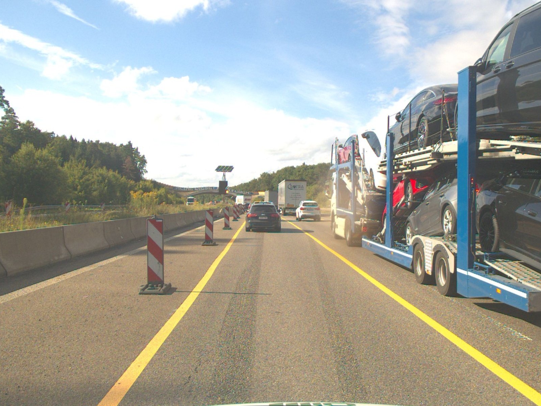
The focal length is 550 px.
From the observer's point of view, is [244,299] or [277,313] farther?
[244,299]

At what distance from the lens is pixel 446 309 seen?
8.15 m

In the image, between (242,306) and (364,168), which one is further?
(364,168)

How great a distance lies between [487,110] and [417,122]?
289 centimetres

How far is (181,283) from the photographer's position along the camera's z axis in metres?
10.3

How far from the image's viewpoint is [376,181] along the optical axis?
17153 millimetres

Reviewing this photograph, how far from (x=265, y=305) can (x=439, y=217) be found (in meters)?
4.48

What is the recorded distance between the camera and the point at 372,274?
12.0 meters

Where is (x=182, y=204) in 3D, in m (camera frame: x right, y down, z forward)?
(-6.54, 0.13, 40.69)

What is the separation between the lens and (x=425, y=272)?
1050cm

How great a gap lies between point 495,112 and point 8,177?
212 feet

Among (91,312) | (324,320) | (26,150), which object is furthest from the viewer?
(26,150)

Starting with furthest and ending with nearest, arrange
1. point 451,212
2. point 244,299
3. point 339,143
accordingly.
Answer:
point 339,143, point 451,212, point 244,299

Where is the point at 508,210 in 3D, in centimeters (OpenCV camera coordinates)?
(355, 11, 807)

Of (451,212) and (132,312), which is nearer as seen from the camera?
(132,312)

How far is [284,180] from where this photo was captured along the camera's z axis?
63153mm

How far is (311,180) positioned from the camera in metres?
63.1

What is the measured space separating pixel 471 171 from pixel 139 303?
17.7ft

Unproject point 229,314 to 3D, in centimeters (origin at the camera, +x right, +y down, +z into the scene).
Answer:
(-56, 145, 750)

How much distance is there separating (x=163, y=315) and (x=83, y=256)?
8602 mm

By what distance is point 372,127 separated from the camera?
18.8 meters

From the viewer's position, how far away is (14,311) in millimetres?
7513

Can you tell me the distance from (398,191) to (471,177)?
233 inches
